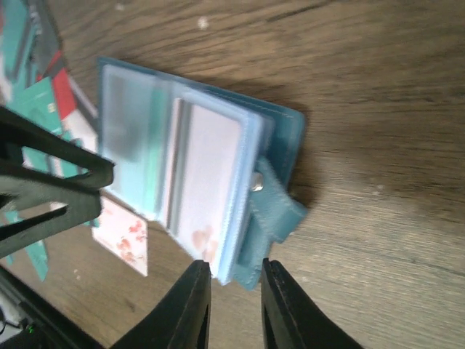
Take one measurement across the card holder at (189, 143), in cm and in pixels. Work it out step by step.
True span ≈ 9.8 cm
Edge pixels: (173, 238), (216, 87)
Apparent span = √((216 − 173)² + (238 − 87)²) = 157 px
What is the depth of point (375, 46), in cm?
10.5
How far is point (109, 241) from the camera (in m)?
0.266
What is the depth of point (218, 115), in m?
0.133
